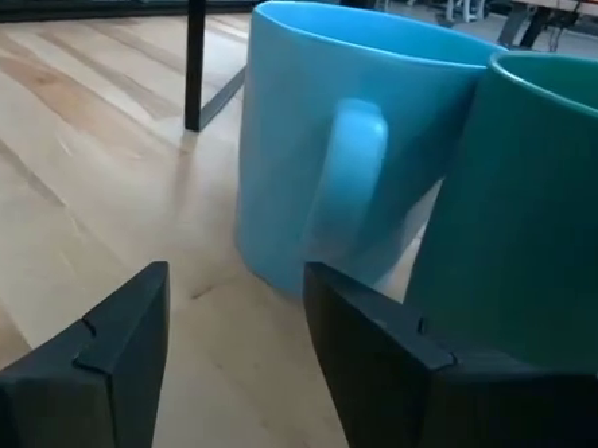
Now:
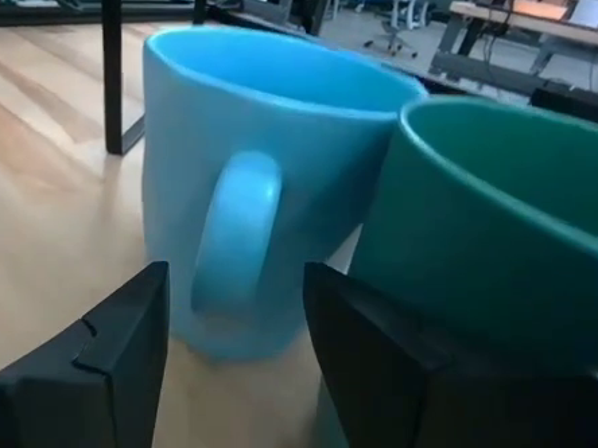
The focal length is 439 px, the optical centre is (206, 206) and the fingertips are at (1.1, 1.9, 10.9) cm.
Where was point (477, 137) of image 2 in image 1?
[568, 80]
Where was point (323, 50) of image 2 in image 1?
[410, 18]
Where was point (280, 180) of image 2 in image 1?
[386, 122]
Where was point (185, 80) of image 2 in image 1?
[295, 37]
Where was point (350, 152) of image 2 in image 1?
[442, 100]
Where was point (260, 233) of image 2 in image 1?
[373, 167]
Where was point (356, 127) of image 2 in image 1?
[449, 75]
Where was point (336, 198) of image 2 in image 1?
[430, 140]
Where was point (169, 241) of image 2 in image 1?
[266, 188]
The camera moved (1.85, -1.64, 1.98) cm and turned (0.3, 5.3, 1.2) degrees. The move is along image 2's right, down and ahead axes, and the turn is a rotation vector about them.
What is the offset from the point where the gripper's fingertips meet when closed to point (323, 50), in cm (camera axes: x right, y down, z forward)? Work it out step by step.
In image 1: (410, 18)
Lens distortion: small
Without the rotation = (410, 18) rotated by (-0.3, -5.3, -1.2) degrees = (358, 24)
Disparity in x = 358 - 323 = 35 px
Pixels from centre = 358 - 206 = 152 px
Depth = (focal length · move right - pixels from centre · move ahead) / disparity = (439 · 1.85 - 152 · 1.98) / 35 = (812.15 - 300.96) / 35 = 511.19 / 35 = 14.6 cm
Right of the camera = (x - centre x) · depth / focal length = (323 - 206) · 14.6 / 439 = 3.9 cm
Down from the camera = (y - centre y) · depth / focal length = (50 - 206) · 14.6 / 439 = -5.2 cm
Offset = (right, down, depth) - fingertips = (3.9, -5.2, 14.6) - (1.1, 1.9, 10.9) = (2.8, -7.1, 3.7) cm
Between the fingers? no
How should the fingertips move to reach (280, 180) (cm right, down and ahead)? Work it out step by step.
In image 1: (386, 122)
Lens distortion: small
Without the rotation = (386, 122) rotated by (-0.3, -5.3, -1.2) degrees = (338, 124)
Disparity in x = 338 - 280 = 58 px
Pixels from centre = 338 - 206 = 132 px
Depth = (focal length · move right - pixels from centre · move ahead) / disparity = (439 · 1.85 - 132 · 1.98) / 58 = (812.15 - 261.36) / 58 = 550.79 / 58 = 9.5 cm
Right of the camera = (x - centre x) · depth / focal length = (280 - 206) · 9.5 / 439 = 1.6 cm
Down from the camera = (y - centre y) · depth / focal length = (180 - 206) · 9.5 / 439 = -0.6 cm
Offset = (right, down, depth) - fingertips = (1.6, -0.6, 9.5) - (1.1, 1.9, 10.9) = (0.5, -2.5, -1.4) cm
Between the fingers? no
